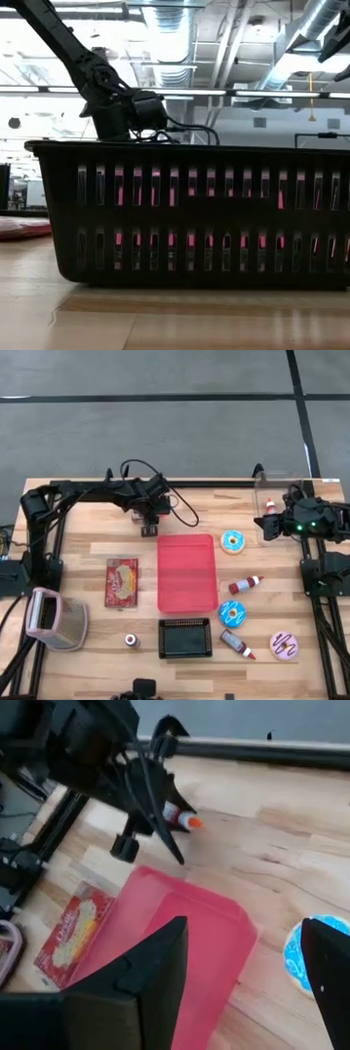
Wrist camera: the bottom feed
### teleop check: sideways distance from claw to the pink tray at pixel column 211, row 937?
Left: 1.8 cm.

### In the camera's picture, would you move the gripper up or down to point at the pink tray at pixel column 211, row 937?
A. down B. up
A

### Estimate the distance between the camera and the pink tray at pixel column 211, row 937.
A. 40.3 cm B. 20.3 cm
A

